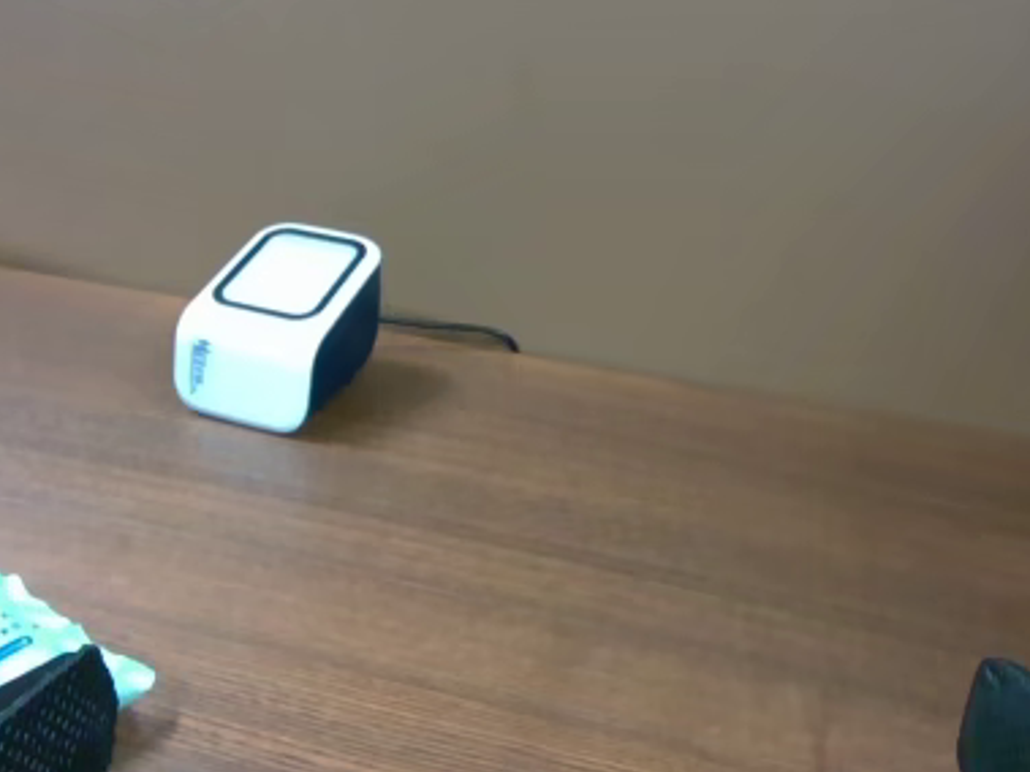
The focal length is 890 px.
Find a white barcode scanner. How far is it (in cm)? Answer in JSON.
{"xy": [278, 324], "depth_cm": 49.6}
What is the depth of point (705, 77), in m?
0.550
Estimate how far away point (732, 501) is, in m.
0.492
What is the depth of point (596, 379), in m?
0.620
